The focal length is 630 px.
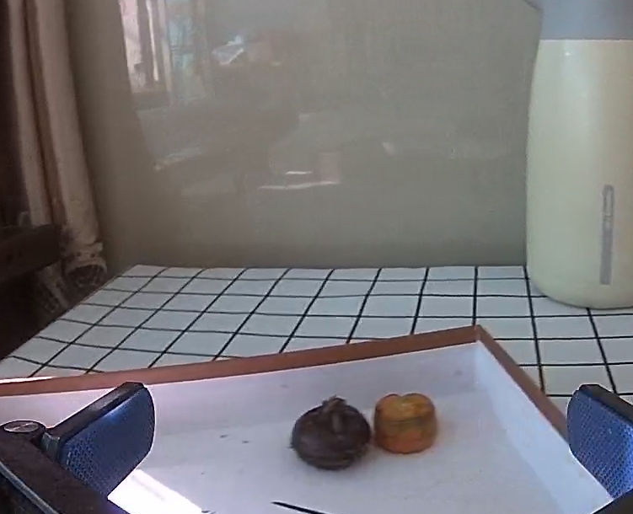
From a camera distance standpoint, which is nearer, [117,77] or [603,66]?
[603,66]

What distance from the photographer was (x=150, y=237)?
73.4 cm

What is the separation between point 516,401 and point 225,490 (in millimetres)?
162

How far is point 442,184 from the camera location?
2.046 feet

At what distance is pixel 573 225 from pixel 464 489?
0.834 ft

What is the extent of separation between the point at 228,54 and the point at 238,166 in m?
0.122

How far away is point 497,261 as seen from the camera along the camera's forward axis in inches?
24.87

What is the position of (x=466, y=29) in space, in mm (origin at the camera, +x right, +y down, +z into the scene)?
(143, -221, 571)

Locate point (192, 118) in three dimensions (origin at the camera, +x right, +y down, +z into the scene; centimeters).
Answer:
(-13.8, -15.1, 67.5)

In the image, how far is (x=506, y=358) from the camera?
344 millimetres

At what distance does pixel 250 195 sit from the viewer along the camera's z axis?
0.684 m

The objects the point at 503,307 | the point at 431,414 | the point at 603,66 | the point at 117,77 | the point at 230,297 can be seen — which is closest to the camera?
the point at 431,414

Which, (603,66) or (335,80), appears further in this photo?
(335,80)

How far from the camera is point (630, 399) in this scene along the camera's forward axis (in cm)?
35.6

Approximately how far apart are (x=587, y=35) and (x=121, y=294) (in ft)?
1.633

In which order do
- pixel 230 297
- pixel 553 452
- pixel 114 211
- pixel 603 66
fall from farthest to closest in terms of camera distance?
pixel 114 211 → pixel 230 297 → pixel 603 66 → pixel 553 452

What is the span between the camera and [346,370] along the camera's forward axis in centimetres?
37.2

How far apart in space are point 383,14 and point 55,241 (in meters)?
0.435

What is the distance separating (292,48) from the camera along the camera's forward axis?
2.041ft

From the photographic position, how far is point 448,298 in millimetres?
541

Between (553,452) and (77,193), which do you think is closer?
(553,452)

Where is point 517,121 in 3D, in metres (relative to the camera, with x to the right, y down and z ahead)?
(0.195, -0.132, 0.585)

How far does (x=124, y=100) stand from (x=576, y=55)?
493 mm
